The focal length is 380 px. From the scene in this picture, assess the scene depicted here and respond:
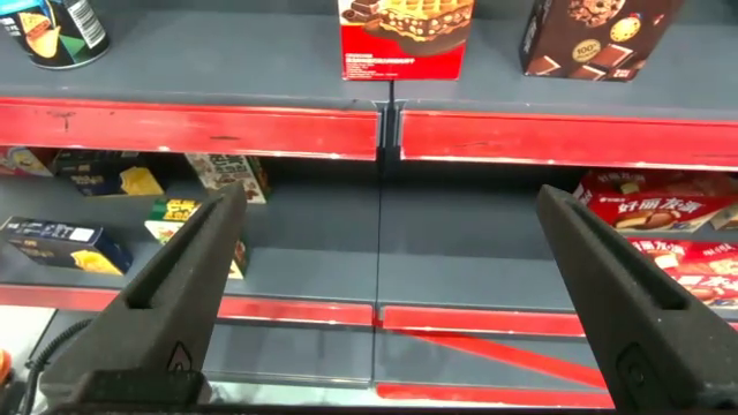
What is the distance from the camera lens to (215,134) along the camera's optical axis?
33.2cm

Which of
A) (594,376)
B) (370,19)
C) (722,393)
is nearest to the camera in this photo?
(722,393)

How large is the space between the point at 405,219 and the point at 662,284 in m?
0.599

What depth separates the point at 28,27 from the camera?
11.89 inches

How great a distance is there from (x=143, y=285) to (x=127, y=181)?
0.764m

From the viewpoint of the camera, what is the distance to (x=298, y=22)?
0.367 metres

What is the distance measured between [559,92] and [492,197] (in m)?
0.404

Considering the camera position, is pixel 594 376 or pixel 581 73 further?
pixel 594 376

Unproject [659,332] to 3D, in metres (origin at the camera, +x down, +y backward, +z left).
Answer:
(0.025, -0.073, -0.057)

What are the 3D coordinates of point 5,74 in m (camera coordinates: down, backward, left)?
(-0.116, -0.329, 0.322)

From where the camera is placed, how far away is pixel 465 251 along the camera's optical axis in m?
0.643

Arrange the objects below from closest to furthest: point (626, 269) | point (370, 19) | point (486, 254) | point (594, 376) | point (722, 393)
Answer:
1. point (722, 393)
2. point (626, 269)
3. point (370, 19)
4. point (486, 254)
5. point (594, 376)

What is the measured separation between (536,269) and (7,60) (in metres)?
0.720

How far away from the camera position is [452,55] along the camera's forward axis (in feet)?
1.032

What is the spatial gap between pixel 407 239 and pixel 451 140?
0.347 m

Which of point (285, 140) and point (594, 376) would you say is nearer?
point (285, 140)

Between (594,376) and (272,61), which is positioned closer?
(272,61)

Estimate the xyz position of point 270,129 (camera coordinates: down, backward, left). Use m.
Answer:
(-0.066, -0.328, 0.086)

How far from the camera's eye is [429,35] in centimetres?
30.2

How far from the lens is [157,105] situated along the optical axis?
31.4cm

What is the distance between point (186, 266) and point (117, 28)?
1.325 feet

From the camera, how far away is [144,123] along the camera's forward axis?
1.063 feet

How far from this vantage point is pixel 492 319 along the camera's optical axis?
0.596 meters
